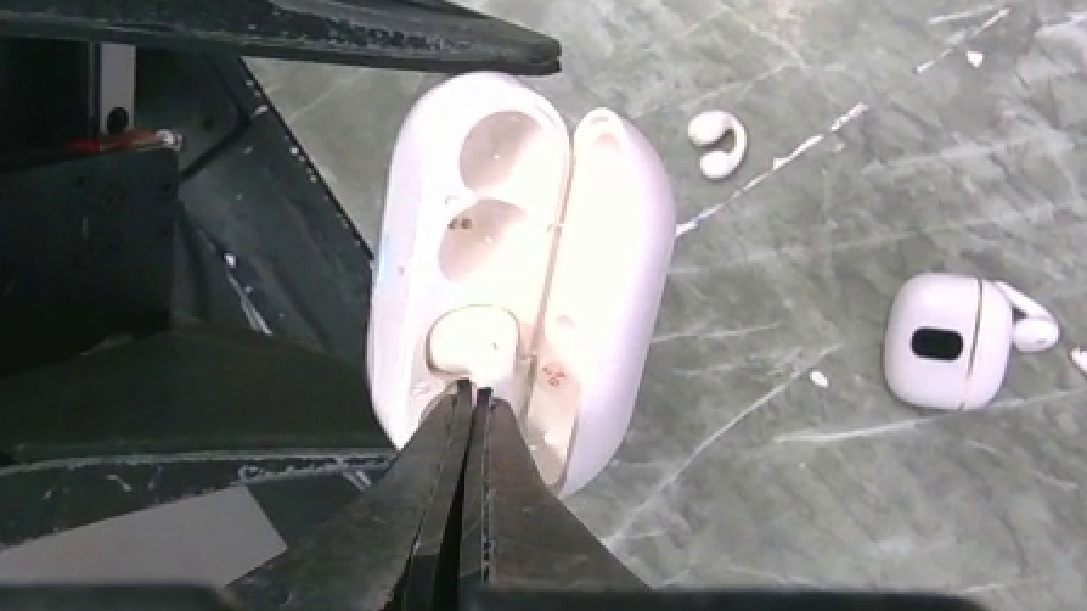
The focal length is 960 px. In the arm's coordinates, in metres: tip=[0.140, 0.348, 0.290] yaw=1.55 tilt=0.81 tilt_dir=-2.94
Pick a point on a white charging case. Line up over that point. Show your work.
White charging case: pixel (524, 217)
Spot straight below the gripper: (649, 282)
Offset right in the image ~ 0.006 m, ignoring height (the point only appears left of the landing spot because of the viewpoint)
Offset up in the image ~ 0.030 m
Image right, in the arm's axes = (cos(yaw), sin(yaw)) = (cos(1.55), sin(1.55)) = (0.021, 1.000)
Image up, in the arm's axes = (-sin(yaw), cos(yaw)) = (-1.000, 0.021)
Move = offset right * image right + offset up * image up = 0.006 * (0.021, 1.000) + 0.030 * (-1.000, 0.021) = (-0.030, 0.007) m
New position = tip + move = (0.140, 0.348) + (-0.030, 0.007) = (0.110, 0.355) m
Length of the move = sqrt((-0.030)**2 + 0.007**2) = 0.031 m
Lined up already (within 0.02 m)? 0.031 >= 0.02, so no
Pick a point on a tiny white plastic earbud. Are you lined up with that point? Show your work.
Tiny white plastic earbud: pixel (1037, 332)
Spot straight below the gripper: (649, 282)
Offset right in the image ~ 0.153 m
Offset up in the image ~ -0.017 m
Image right, in the arm's axes = (cos(yaw), sin(yaw)) = (cos(1.55), sin(1.55)) = (0.021, 1.000)
Image up, in the arm's axes = (-sin(yaw), cos(yaw)) = (-1.000, 0.021)
Move = offset right * image right + offset up * image up = 0.153 * (0.021, 1.000) + (-0.017) * (-1.000, 0.021) = (0.020, 0.153) m
New position = tip + move = (0.140, 0.348) + (0.020, 0.153) = (0.160, 0.501) m
Length of the move = sqrt(0.020**2 + 0.153**2) = 0.154 m
Lined up (within 0.02 m)? 0.154 >= 0.02, so no
